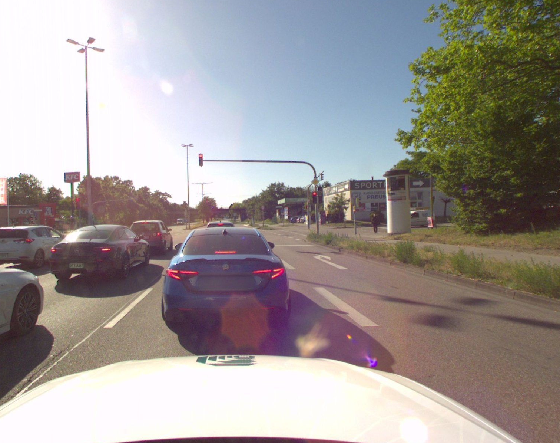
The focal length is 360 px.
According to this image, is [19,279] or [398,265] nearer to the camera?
[19,279]

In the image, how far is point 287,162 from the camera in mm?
25188

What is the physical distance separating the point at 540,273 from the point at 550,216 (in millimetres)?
9496

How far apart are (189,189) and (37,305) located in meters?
57.1

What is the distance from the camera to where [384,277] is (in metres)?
9.89

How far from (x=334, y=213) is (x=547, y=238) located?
43.0 m

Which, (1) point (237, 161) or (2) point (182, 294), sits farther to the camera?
(1) point (237, 161)

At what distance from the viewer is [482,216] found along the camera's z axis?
1636 cm

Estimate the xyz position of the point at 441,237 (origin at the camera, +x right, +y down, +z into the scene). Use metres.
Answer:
(7.31, 0.72, 18.41)

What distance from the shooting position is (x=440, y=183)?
58.1ft

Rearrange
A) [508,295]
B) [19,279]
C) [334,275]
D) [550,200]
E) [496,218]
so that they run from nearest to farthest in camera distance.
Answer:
[19,279] < [508,295] < [334,275] < [550,200] < [496,218]

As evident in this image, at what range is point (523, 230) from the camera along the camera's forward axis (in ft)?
51.3

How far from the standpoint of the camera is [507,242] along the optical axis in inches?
570

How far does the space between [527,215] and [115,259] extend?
14.8 metres

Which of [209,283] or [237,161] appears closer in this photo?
[209,283]

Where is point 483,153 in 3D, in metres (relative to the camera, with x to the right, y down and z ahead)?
(7.46, -2.57, 15.13)

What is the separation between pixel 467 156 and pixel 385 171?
5.94 metres

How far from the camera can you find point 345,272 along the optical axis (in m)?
10.8

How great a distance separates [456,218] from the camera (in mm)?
18635

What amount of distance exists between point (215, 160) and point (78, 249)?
17087 mm

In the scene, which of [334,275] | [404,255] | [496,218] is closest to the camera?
[334,275]

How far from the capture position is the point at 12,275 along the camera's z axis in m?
4.21

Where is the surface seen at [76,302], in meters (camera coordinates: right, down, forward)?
(-3.90, 1.52, 6.31)
